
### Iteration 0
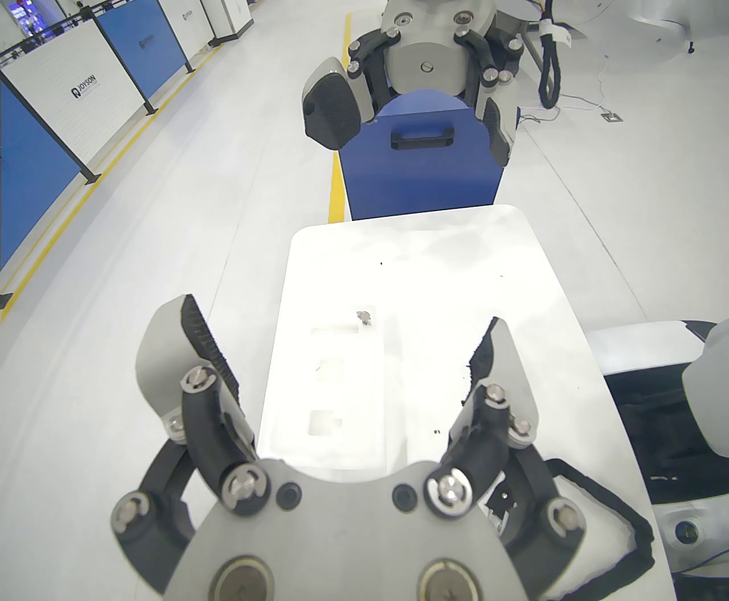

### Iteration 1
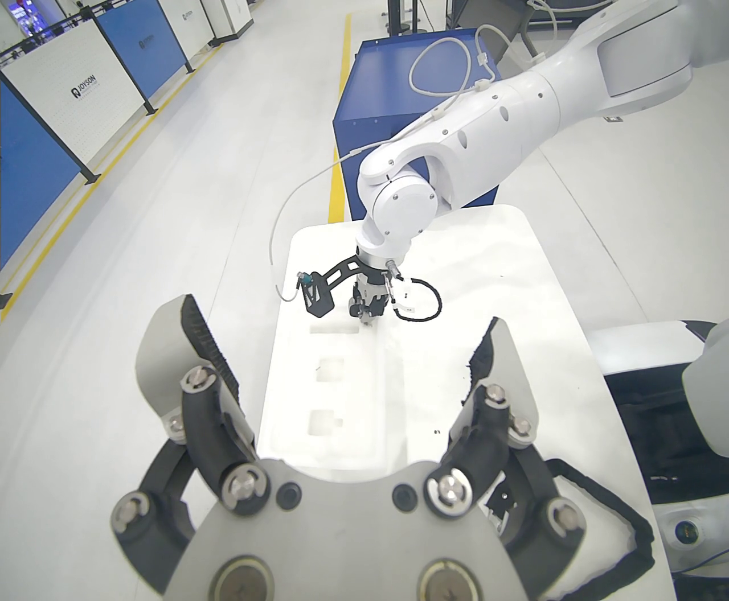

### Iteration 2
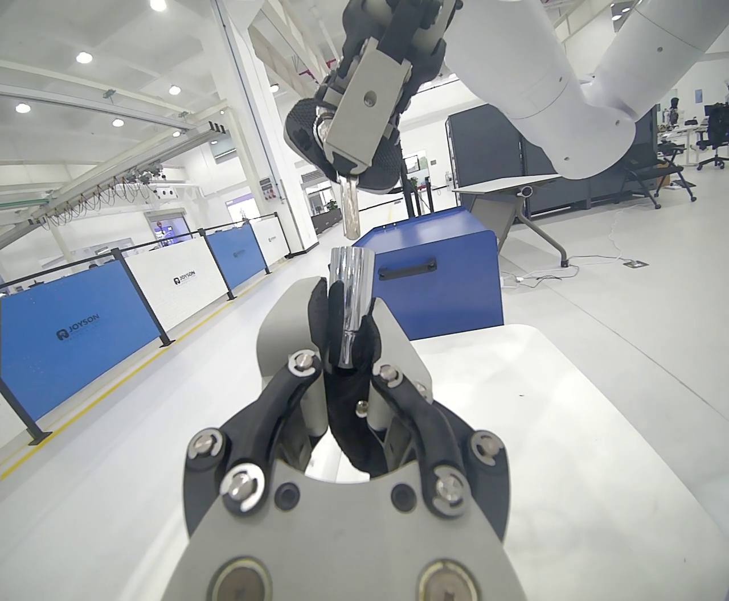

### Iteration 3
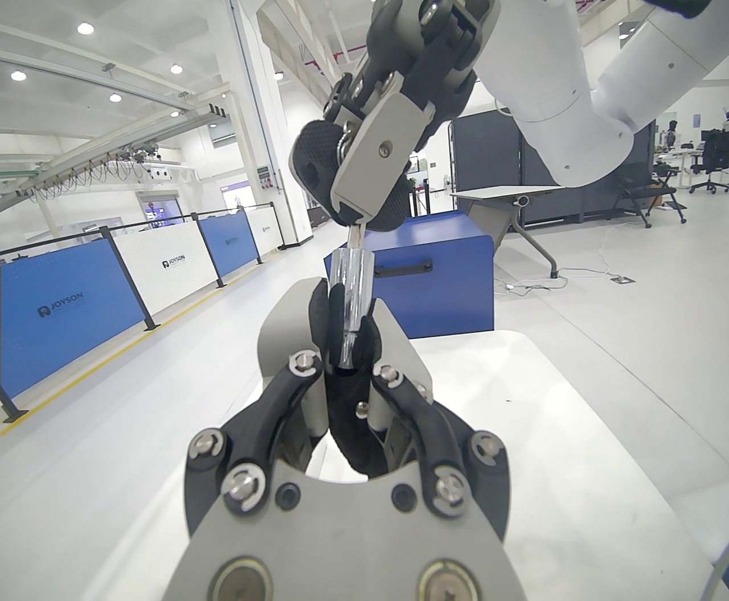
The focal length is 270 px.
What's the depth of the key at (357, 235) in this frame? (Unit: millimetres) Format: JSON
{"estimate_mm": 119}
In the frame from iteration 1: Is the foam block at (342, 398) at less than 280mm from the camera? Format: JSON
{"estimate": false}
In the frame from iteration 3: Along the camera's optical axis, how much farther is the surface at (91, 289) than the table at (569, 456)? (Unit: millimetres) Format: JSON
{"estimate_mm": 2418}
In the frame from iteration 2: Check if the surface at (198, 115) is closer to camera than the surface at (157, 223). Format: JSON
{"estimate": true}
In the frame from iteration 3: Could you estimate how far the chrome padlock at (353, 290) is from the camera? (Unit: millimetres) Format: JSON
{"estimate_mm": 116}
